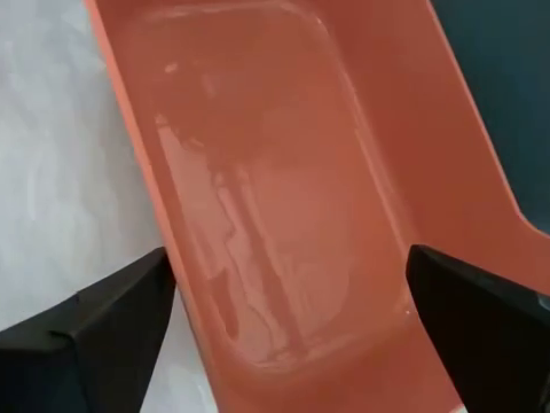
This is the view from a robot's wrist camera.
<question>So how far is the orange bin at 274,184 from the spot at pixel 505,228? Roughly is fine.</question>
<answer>0.12 meters</answer>
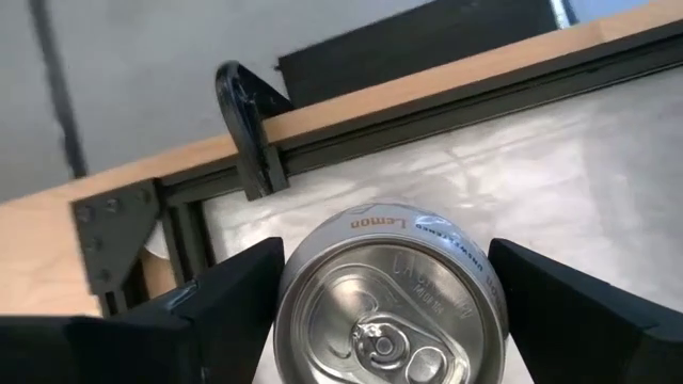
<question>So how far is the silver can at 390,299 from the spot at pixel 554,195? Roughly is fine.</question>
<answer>0.14 meters</answer>
